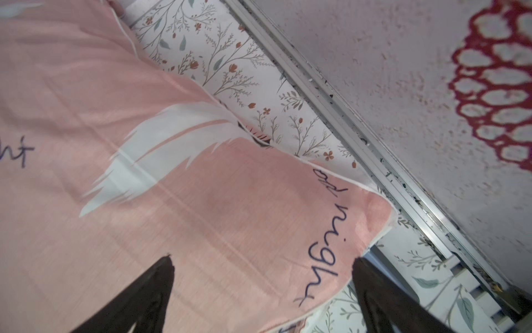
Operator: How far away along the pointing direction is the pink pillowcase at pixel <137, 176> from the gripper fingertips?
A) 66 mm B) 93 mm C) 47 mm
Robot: A
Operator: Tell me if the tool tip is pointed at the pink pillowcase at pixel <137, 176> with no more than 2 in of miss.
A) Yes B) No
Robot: B
